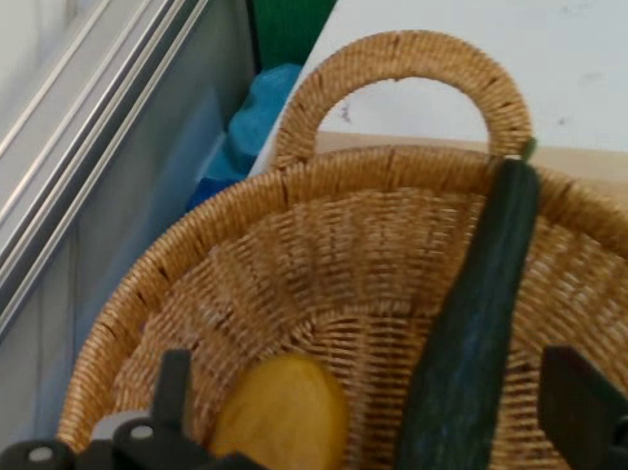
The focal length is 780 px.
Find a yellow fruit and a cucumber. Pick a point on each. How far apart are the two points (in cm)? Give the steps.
Yellow fruit: pixel (283, 416), depth ~ 30.2 cm
Cucumber: pixel (450, 417), depth ~ 28.7 cm
Gap across the image ~ 5.9 cm
Depth gap = 30.2 - 28.7 = 1.5 cm
Distance = sqrt(gap across the image**2 + depth gap**2) = sqrt(5.9**2 + 1.5**2) = 6.1 cm
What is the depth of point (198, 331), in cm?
36.5
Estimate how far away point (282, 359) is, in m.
0.318
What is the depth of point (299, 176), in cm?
34.8
